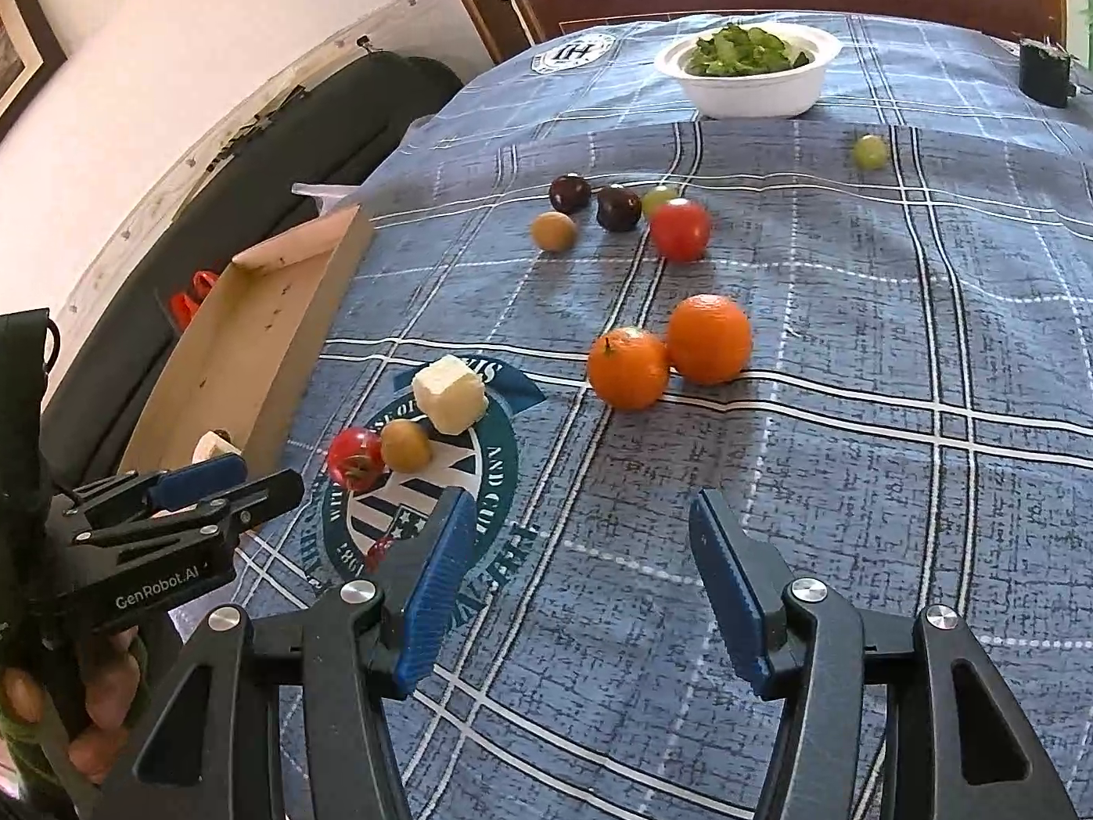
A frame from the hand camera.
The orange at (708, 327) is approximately 1.4 inches in width.
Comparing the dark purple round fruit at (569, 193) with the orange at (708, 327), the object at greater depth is the dark purple round fruit.
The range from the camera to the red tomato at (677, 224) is 9.3 inches.
